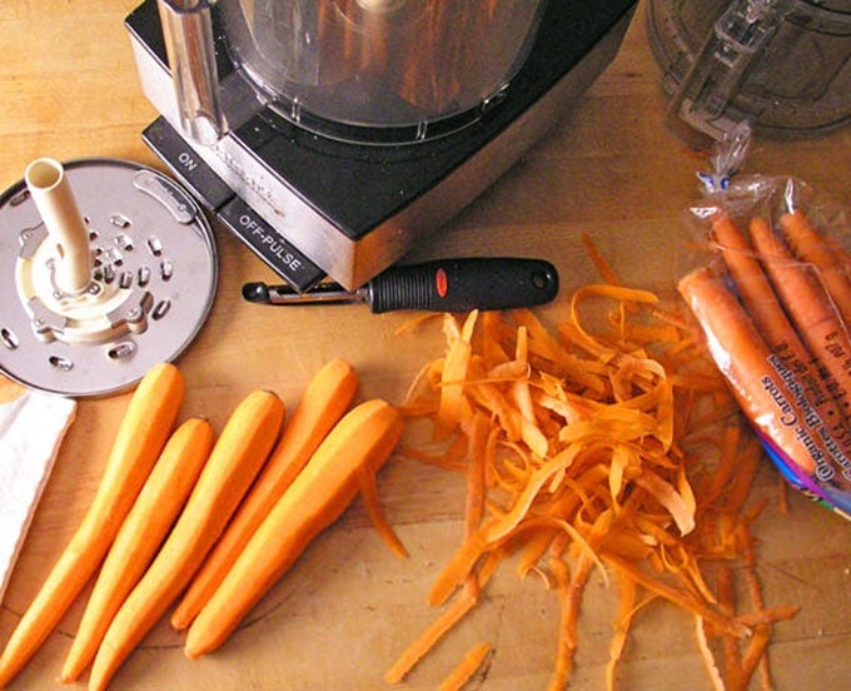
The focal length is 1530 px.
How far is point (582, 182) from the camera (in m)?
0.95
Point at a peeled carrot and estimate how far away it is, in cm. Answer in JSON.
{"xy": [274, 477], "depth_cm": 83.9}
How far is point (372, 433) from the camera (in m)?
0.84
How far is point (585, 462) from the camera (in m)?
0.86
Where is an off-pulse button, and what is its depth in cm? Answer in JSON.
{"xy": [269, 244], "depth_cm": 86.6}
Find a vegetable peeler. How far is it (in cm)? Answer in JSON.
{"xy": [433, 287], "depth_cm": 88.0}
